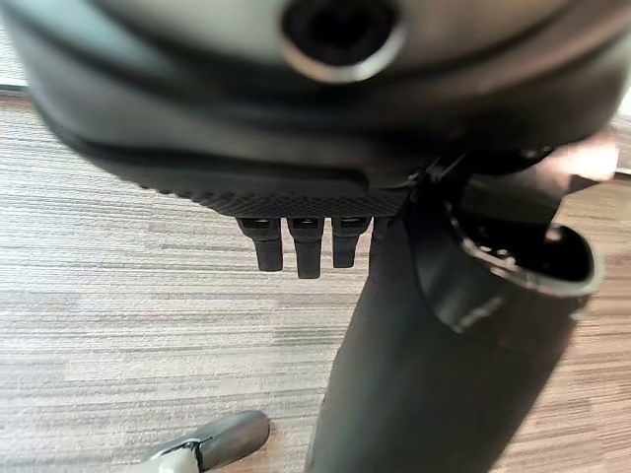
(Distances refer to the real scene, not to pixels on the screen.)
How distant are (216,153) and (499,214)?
0.200 feet

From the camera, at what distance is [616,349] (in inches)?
31.58

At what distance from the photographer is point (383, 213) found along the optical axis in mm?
92

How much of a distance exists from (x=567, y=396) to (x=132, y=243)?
102.2 cm

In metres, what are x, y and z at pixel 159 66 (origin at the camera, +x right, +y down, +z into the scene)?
(-0.026, -0.028, 0.046)

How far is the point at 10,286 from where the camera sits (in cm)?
48.2

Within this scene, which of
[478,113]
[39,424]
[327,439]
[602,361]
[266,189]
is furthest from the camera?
[602,361]

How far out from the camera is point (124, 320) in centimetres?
51.1

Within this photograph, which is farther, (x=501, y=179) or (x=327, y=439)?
(x=327, y=439)

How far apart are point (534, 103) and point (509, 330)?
0.044m

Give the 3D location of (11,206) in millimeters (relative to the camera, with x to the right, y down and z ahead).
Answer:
(-543, -71, 500)

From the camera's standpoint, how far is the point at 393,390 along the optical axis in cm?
8.0

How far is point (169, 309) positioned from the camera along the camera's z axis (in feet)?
1.735

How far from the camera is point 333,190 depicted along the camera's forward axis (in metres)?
0.074

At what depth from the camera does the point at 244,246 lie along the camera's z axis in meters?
0.571

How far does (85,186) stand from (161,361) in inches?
13.31

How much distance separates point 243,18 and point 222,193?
0.138ft

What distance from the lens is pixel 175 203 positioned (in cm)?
55.6

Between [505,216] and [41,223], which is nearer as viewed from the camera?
[505,216]

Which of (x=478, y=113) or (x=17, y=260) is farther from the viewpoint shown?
(x=17, y=260)

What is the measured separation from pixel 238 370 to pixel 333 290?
0.754 feet

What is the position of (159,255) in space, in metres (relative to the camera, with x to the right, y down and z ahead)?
(-0.309, 0.014, 0.539)

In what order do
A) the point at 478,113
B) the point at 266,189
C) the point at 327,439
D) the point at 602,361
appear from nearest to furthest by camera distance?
the point at 478,113 < the point at 266,189 < the point at 327,439 < the point at 602,361
